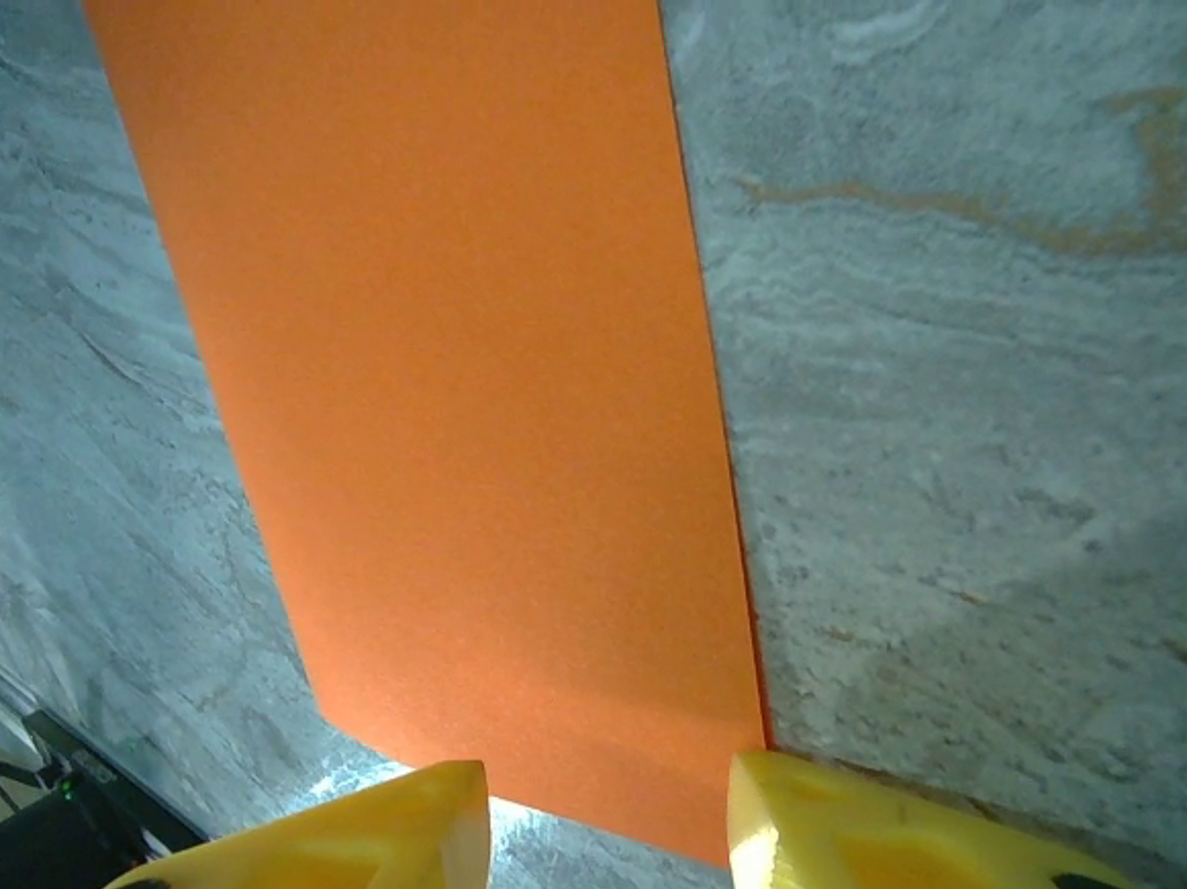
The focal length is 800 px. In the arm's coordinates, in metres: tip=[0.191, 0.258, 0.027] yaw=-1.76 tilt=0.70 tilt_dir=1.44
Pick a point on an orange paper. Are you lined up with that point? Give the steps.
Orange paper: at (419, 199)
Spot straight below the gripper: (676, 729)
Offset right in the image ≈ -0.037 m
Offset up in the image ≈ 0.062 m
Image right, in the arm's axes = (cos(yaw), sin(yaw)) = (cos(-1.76), sin(-1.76)) = (-0.188, -0.982)
Image up, in the arm's axes = (-sin(yaw), cos(yaw)) = (0.982, -0.188)
Move = offset right × image right + offset up × image up = -0.037 × (-0.188, -0.982) + 0.062 × (0.982, -0.188) = (0.068, 0.025) m
Goal = tip + move = (0.191, 0.258) + (0.068, 0.025) = (0.259, 0.283) m
Length of the move = √(0.068² + 0.025²) = 0.072 m
Lined up (within 0.02 m)? 0.072 ≥ 0.02, so no
